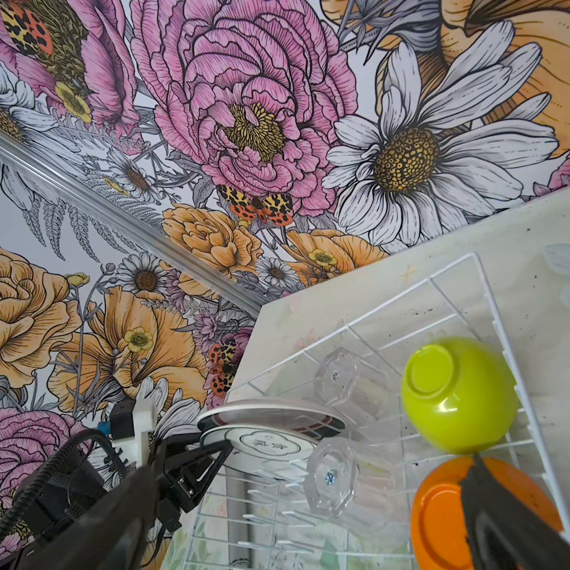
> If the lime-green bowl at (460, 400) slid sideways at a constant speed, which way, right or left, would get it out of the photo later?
left
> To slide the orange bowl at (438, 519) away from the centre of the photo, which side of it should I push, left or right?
left
